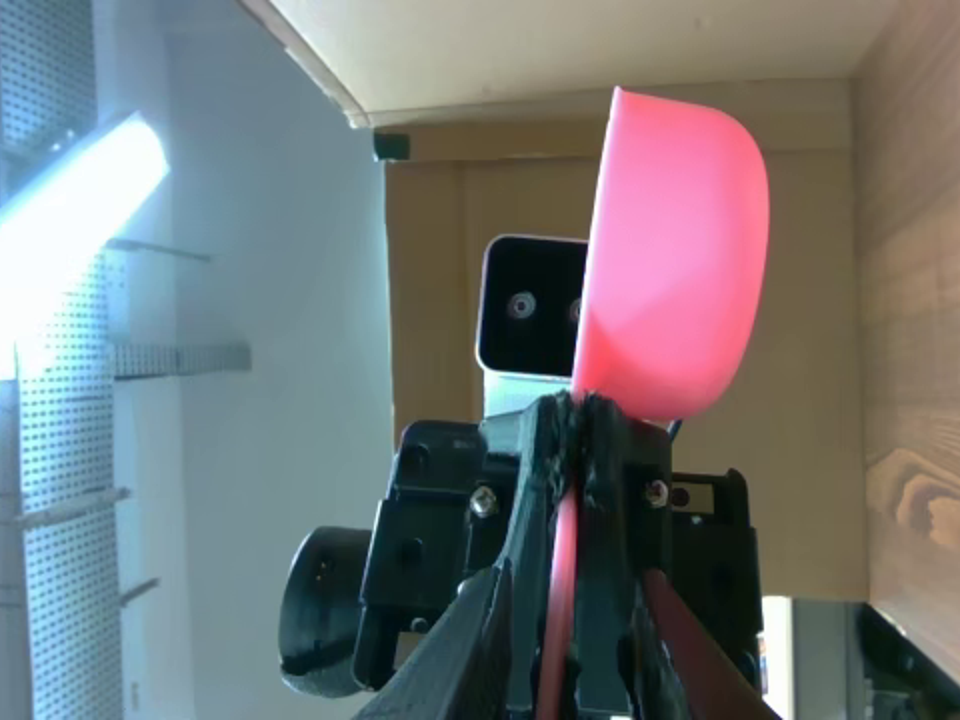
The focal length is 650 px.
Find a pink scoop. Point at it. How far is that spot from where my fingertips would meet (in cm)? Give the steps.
Where the fingertips would meet: pixel (569, 597), depth ≈ 9.5 cm
Pink scoop: pixel (683, 191), depth ≈ 11.8 cm
Ahead = object depth - fingertip depth = 11.8 - 9.5 = 2.3 cm
Right of the fingertips ≈ 2.1 cm
Down from the fingertips ≈ -6.5 cm
Total distance = sqrt(ahead^2 + right^2 + down^2) = sqrt(2.3^2 + 2.1^2 + (-6.5)^2) = 7.2 cm
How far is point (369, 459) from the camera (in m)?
2.328
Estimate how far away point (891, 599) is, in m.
0.886
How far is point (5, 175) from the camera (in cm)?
169.5
